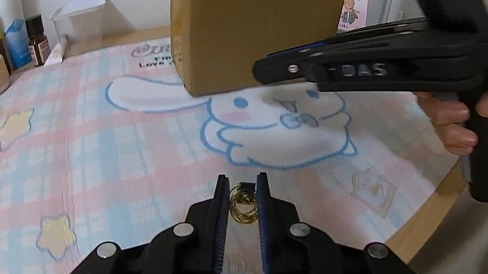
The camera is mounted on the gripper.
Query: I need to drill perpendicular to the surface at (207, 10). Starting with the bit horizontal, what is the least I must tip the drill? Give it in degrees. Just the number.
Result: 1
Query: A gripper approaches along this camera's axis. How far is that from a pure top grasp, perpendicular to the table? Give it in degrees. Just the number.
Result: 47
